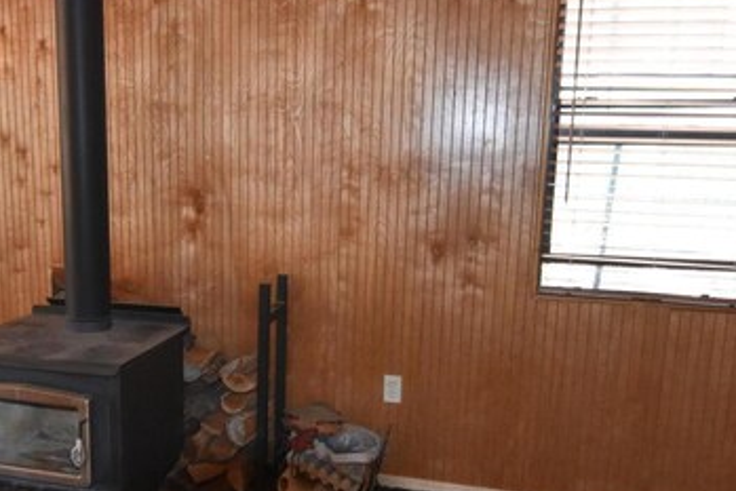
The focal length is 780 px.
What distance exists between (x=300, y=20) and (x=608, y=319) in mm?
1558

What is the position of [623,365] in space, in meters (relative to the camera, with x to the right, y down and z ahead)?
(0.90, 0.43, 2.92)

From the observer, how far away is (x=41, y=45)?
3090mm

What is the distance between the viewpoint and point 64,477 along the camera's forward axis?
7.01 ft

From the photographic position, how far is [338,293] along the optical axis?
3053 mm

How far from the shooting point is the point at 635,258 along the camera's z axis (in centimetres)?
289

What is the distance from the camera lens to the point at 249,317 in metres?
3.12

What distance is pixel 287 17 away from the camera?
2.95 m

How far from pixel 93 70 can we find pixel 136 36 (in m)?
0.81

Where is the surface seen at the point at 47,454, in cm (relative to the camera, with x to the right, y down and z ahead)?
(-95, 62, 221)

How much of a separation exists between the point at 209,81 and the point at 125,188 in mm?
564

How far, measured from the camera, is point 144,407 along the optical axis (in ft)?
7.36

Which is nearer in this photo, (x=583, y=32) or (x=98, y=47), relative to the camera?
(x=98, y=47)

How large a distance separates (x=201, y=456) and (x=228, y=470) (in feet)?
0.39

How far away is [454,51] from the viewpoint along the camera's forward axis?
2880 mm

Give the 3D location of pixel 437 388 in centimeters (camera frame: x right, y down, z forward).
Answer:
(26, 55, 304)

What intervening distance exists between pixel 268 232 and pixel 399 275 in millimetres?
534

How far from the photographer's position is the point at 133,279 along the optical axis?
3167 mm

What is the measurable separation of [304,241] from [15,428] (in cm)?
128

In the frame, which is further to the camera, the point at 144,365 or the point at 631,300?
the point at 631,300

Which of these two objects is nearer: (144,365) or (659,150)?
(144,365)
